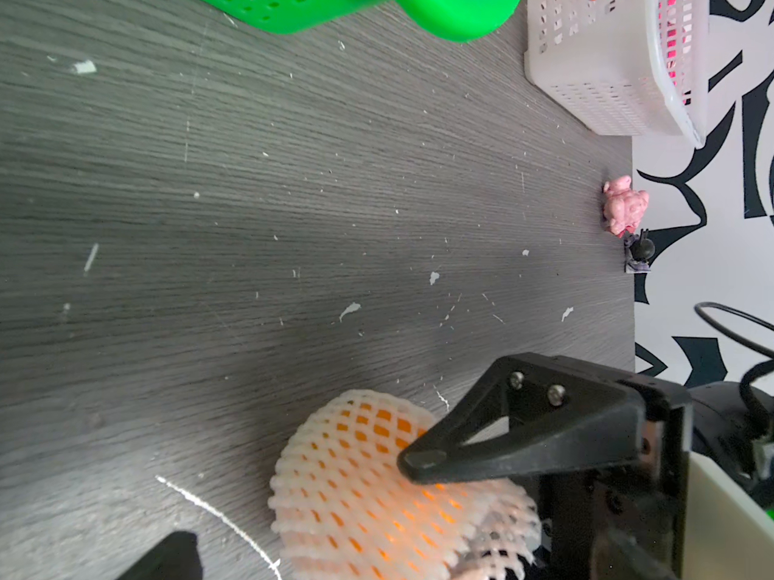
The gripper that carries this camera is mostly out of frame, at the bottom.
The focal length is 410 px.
- Compute the displacement from the fingertips to the white basket near [615, 28] in the end-effector frame.
- right by 16.1 centimetres, then up by 13.3 centimetres, then forward by 27.8 centimetres
